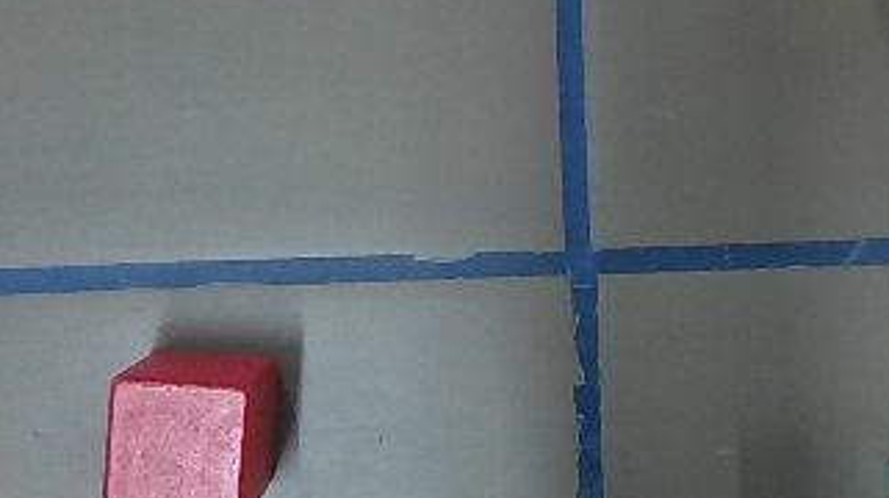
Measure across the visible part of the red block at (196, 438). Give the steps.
True size: about 6.0 cm
Edge pixels: (110, 433), (275, 444)
Size in pixels = sqrt((275 - 110)^2 + (444 - 433)^2) = 165 px
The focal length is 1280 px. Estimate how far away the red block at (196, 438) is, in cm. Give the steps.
Distance from the camera = focal length * true size / size in pixels = 1280 * 6.0 / 165 = 46.5 cm
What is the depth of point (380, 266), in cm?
48.4
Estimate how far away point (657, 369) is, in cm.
48.4
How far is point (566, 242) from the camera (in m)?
0.48
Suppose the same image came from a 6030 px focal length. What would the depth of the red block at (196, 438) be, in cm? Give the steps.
Distance from the camera = focal length * true size / size in pixels = 6030 * 6.0 / 165 = 219.3 cm
